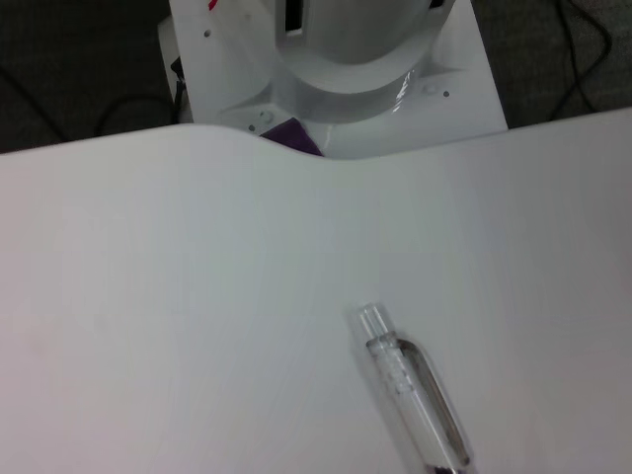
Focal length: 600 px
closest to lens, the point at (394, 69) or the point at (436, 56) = point at (394, 69)
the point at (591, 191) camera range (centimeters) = 22.5
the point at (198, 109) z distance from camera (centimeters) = 75.4
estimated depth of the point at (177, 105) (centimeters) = 83.9
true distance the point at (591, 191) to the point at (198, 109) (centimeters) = 60.5
